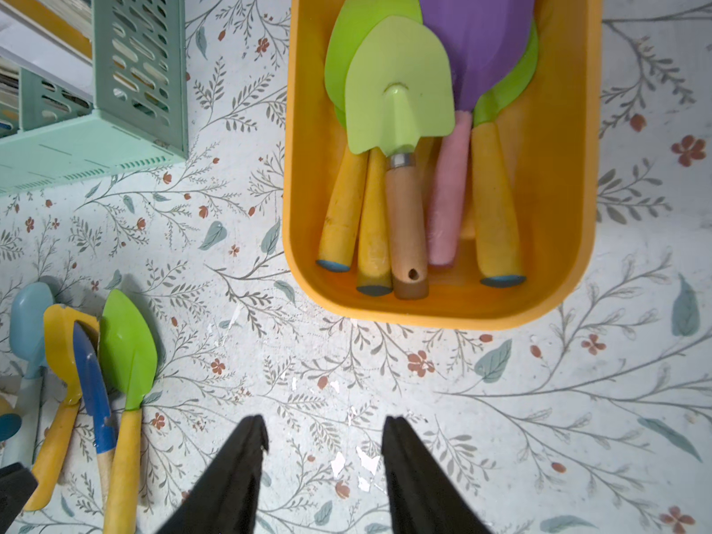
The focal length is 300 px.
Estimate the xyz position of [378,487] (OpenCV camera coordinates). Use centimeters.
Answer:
(1.6, 16.1, 24.1)

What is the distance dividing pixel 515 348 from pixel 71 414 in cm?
43.6

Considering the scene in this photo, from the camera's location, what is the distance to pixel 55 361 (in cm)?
29.2

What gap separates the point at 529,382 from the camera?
0.223 meters

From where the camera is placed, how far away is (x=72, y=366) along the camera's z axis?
29.3cm

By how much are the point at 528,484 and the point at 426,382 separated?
8.8 cm

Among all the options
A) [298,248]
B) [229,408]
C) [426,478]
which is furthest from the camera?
[229,408]

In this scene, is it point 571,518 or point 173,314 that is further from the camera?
point 173,314

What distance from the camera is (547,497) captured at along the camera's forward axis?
0.721ft

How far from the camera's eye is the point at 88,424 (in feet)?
0.997

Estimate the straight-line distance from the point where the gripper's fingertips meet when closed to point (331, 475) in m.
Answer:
0.189

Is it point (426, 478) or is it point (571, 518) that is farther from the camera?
point (571, 518)

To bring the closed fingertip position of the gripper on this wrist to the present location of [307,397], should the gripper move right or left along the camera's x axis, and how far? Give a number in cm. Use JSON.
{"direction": "left", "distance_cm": 3.3}

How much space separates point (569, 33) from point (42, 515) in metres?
0.628

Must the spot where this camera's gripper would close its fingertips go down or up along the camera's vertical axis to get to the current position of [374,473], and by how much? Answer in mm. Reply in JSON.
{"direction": "down", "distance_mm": 103}

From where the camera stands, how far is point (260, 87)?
26.6 centimetres

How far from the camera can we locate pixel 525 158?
0.711 ft

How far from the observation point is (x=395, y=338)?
240mm

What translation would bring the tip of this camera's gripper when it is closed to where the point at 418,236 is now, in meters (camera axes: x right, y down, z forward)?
(0.048, -0.067, 0.099)

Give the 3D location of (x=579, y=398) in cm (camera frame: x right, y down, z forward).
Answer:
(14.7, 8.1, 21.7)

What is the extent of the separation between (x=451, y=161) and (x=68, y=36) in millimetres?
293

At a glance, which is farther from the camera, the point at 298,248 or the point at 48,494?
the point at 48,494

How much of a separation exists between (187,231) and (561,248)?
298mm

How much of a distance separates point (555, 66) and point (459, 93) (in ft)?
0.174

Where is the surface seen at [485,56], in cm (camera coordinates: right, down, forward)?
(8.5, -13.1, 20.6)

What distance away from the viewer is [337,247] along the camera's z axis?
7.95 inches

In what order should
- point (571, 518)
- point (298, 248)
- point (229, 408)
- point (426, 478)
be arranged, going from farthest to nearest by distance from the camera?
point (229, 408) → point (571, 518) → point (298, 248) → point (426, 478)
